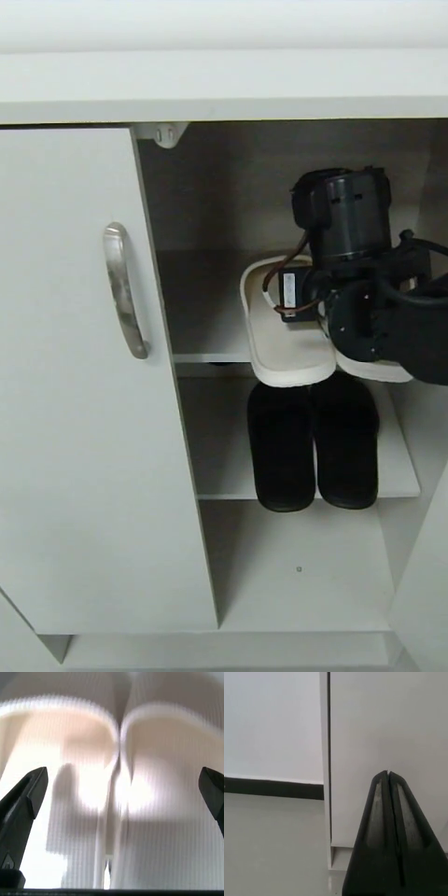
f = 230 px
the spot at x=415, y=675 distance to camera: 182mm
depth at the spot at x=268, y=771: 545mm
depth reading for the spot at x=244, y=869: 466mm
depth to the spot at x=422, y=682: 185mm
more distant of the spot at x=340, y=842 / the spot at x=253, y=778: the spot at x=253, y=778
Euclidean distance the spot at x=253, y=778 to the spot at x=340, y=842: 300mm
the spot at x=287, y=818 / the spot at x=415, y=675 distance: 439mm
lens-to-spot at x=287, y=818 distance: 547mm
